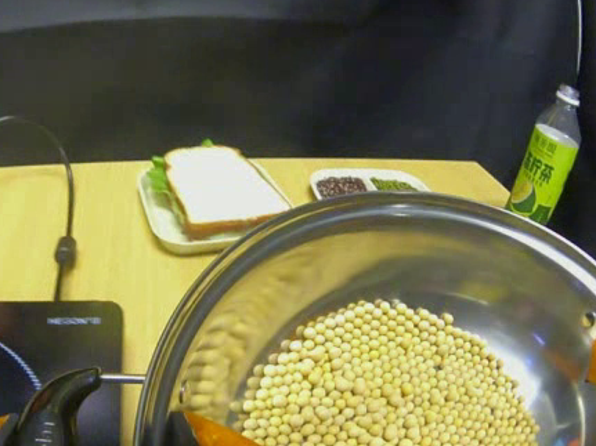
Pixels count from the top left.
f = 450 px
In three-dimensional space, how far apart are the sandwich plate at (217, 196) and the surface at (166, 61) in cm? That's roughly 25.3 cm.
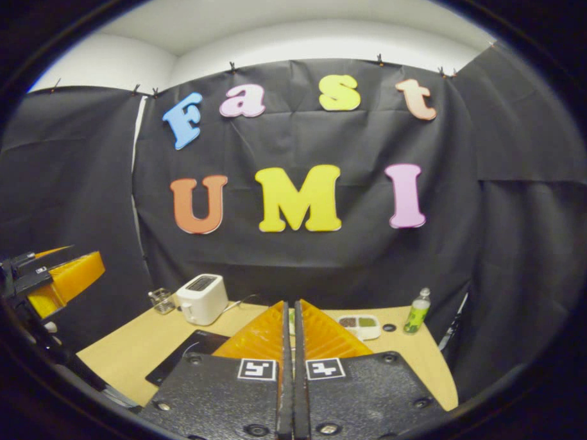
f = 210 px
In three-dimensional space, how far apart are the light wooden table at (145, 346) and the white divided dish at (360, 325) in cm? That's roughly 76.9 cm.
